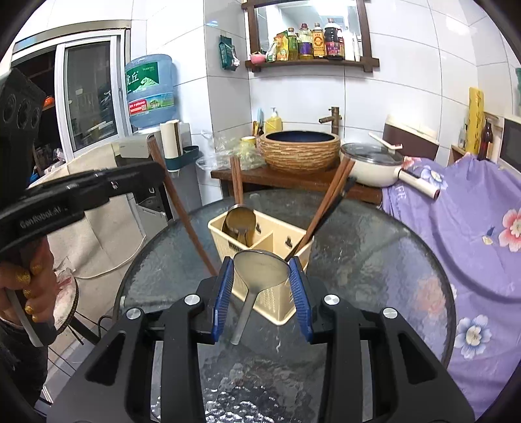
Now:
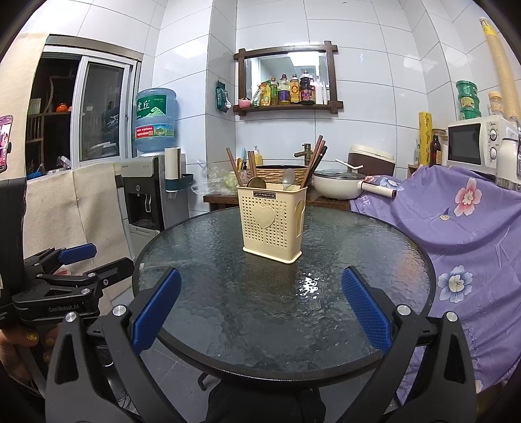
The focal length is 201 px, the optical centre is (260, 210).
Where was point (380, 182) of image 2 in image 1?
[421, 172]
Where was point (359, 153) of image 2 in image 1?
[397, 127]
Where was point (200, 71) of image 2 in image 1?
[196, 28]
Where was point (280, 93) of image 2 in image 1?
[300, 46]
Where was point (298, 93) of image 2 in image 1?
[323, 45]
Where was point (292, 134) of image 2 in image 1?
[318, 93]
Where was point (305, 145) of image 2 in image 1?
[332, 110]
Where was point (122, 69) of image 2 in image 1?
[108, 42]
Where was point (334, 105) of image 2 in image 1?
[368, 62]
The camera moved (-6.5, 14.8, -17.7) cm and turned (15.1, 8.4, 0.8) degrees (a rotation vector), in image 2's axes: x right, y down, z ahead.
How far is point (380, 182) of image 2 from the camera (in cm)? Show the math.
Match in image 1: (421, 172)
Lens distortion: too large to triangulate
Estimated depth ≈ 83.5 cm
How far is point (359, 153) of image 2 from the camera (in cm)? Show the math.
Match in image 1: (397, 127)
Lens distortion: too large to triangulate
Estimated depth ≈ 101.6 cm
